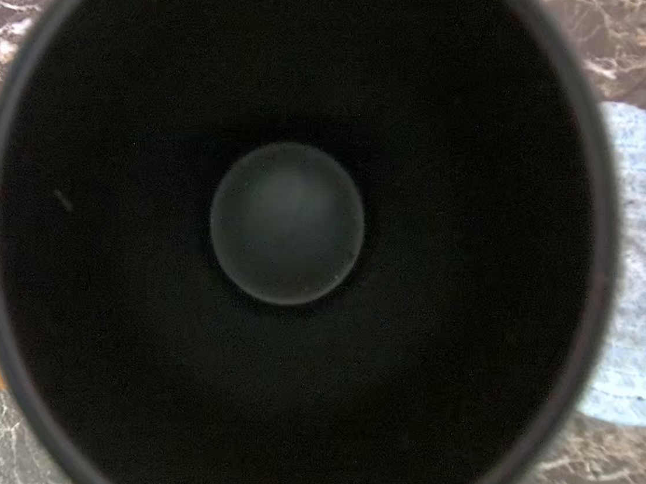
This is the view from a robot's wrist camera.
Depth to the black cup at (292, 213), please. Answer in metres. 0.143 meters
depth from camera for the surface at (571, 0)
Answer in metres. 0.176 meters
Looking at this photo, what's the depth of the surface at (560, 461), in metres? 0.166 meters
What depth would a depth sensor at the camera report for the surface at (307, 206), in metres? 0.143 meters
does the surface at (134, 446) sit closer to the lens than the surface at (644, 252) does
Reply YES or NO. YES
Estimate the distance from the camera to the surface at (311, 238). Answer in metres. 0.144 meters
